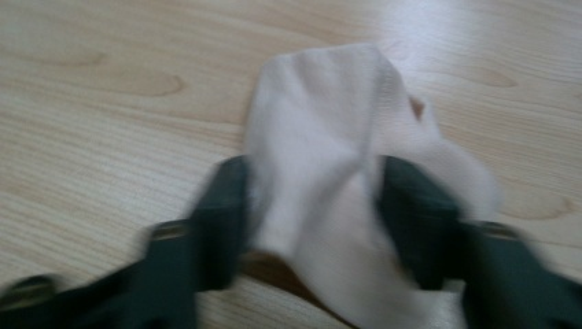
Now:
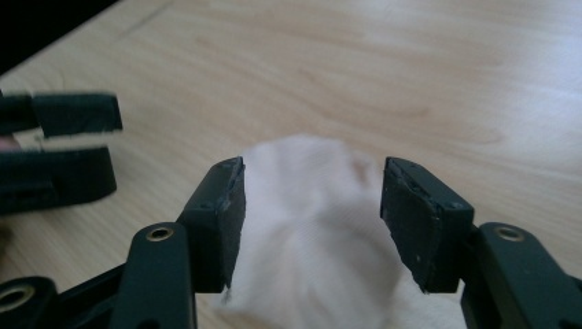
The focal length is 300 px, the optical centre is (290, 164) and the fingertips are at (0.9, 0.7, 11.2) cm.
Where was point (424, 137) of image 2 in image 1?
[88, 94]
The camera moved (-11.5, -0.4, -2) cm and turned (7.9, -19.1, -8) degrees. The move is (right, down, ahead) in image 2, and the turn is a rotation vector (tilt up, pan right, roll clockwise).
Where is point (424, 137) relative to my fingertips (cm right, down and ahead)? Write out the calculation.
Match in image 1: (88, 94)
Lens distortion: small
With the camera's turn undone = (88, 94) rotated by (-7.9, 19.1, 8) degrees = (220, 127)
Parallax in x = 220 − 424 = -204 px
Pixels from centre = 220 − 290 = -70 px
Depth = (focal length × move right − pixels from centre × move ahead) ÷ parallax = (300 × (-11.5) − (-70) × (-2)) ÷ (-204) = (-3450 − 140) ÷ (-204) = -3590 ÷ (-204) = 17.6 cm
Right of the camera = (x − centre x) × depth ÷ focal length = (424 − 290) × 17.6 ÷ 300 = 7.9 cm
Down from the camera = (y − centre y) × depth ÷ focal length = (137 − 164) × 17.6 ÷ 300 = -1.6 cm
From the fingertips = (right, down, depth) − fingertips = (7.9, -1.6, 17.6) − (0.9, 0.7, 11.2) = (7.0, -2.3, 6.4) cm
If I closed now, would that point be between the fingertips? no
